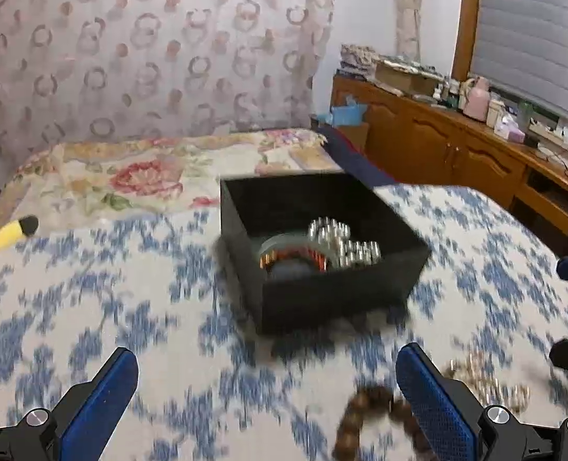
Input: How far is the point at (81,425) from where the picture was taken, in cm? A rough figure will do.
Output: 6 cm
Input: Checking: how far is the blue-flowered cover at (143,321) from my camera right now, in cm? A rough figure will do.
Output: 21 cm
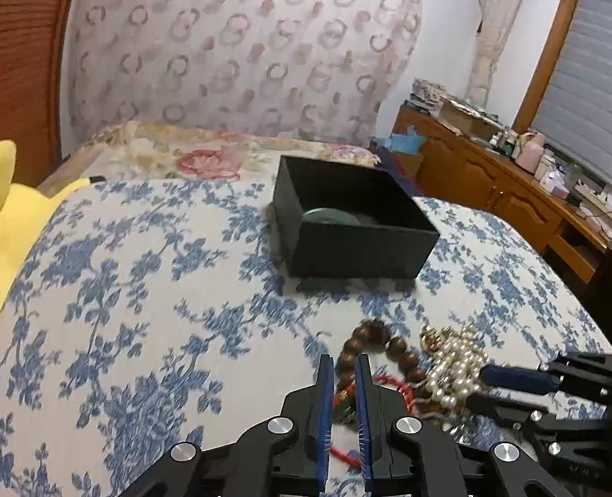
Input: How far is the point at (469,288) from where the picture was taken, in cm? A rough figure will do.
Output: 30 cm
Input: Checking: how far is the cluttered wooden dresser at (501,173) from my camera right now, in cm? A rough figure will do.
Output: 137 cm
